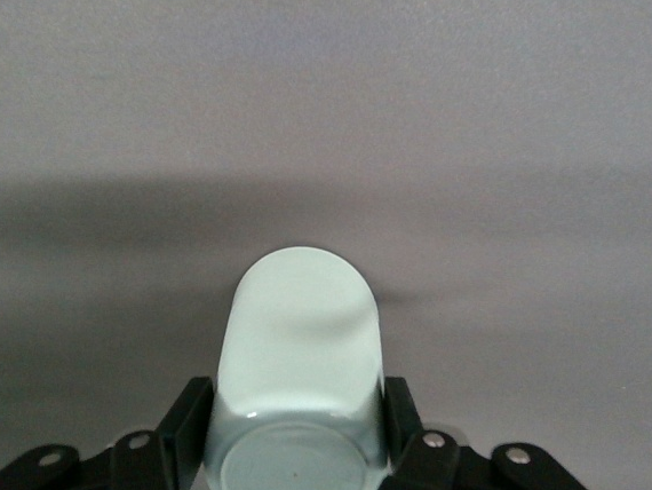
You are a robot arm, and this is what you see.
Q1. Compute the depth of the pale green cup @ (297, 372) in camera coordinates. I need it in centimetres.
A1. 13.1 cm.

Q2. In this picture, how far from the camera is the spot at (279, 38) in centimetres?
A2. 15.8 cm.

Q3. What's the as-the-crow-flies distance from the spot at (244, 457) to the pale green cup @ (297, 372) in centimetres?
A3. 2.8 cm.

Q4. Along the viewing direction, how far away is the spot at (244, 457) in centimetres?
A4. 12.4 cm.

